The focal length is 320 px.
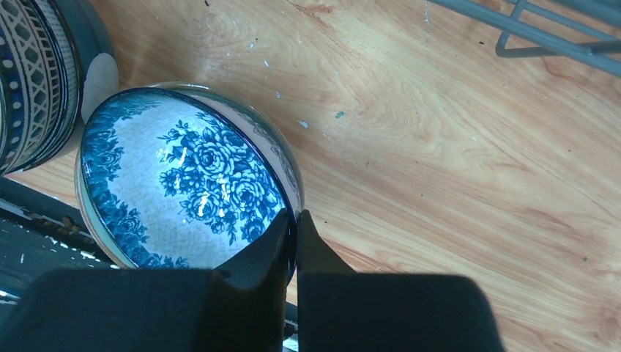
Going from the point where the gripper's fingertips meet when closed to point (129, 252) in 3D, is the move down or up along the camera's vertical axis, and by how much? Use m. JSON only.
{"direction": "down", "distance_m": 0.024}

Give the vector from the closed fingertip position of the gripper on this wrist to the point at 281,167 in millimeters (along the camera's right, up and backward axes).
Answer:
(-5, 22, 13)

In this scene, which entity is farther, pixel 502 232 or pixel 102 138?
pixel 502 232

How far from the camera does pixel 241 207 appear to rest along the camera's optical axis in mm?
190

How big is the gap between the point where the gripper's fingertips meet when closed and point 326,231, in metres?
0.10

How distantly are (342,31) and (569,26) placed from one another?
5.70 inches

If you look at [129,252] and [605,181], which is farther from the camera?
[605,181]

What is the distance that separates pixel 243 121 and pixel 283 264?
6.6 centimetres

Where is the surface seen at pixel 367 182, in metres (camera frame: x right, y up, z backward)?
(0.044, -0.006, -0.231)

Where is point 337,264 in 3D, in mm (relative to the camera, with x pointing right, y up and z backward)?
(8, -24, -85)

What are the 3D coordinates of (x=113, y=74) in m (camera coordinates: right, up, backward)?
(-0.109, 0.056, -0.175)

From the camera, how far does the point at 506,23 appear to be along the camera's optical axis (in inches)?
7.75

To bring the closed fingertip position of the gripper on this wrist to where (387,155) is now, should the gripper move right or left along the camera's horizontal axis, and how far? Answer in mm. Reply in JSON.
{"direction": "right", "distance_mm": 63}

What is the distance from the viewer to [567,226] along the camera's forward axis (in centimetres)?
24.4

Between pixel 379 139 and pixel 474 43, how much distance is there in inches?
3.36

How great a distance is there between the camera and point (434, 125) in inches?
8.59

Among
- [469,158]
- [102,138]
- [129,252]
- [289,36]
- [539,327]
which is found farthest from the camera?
[539,327]

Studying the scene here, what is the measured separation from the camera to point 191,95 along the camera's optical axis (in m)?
0.13

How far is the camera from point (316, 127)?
0.713 ft

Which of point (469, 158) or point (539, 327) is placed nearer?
point (469, 158)

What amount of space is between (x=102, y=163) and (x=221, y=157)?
59 mm

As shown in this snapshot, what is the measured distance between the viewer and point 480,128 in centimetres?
21.9

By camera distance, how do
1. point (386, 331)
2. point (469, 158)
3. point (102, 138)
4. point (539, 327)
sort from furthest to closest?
point (539, 327) → point (469, 158) → point (102, 138) → point (386, 331)

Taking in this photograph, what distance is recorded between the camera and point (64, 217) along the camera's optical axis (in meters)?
0.24

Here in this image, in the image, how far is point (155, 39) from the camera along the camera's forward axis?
199 mm

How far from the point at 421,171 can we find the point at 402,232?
0.05 meters

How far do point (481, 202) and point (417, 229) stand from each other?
2.02 inches
